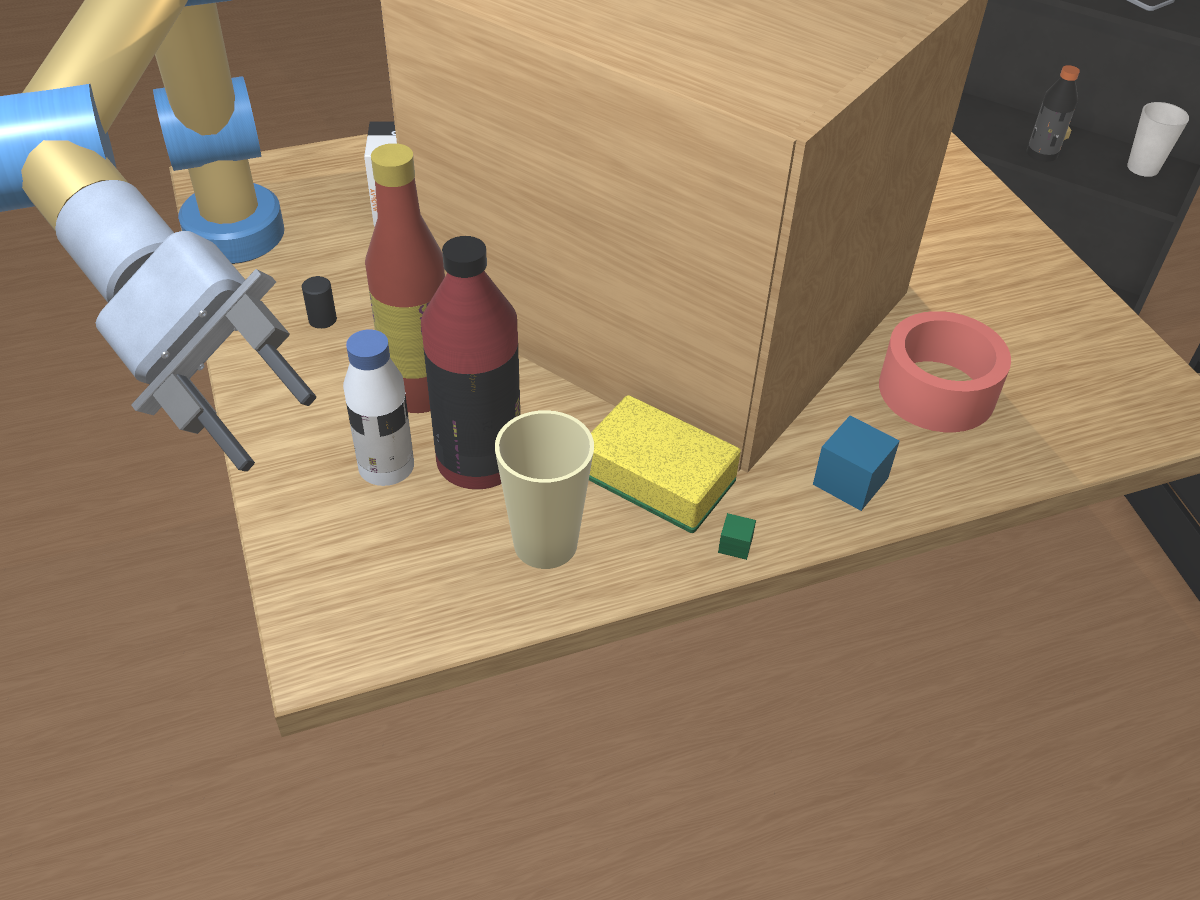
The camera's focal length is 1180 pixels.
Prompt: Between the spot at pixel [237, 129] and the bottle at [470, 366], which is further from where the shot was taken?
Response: the spot at pixel [237, 129]

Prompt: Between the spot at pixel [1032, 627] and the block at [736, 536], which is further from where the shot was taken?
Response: the spot at pixel [1032, 627]

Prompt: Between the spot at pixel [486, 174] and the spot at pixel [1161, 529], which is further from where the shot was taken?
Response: the spot at pixel [1161, 529]

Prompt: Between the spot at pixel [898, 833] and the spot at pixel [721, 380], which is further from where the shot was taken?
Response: the spot at pixel [898, 833]

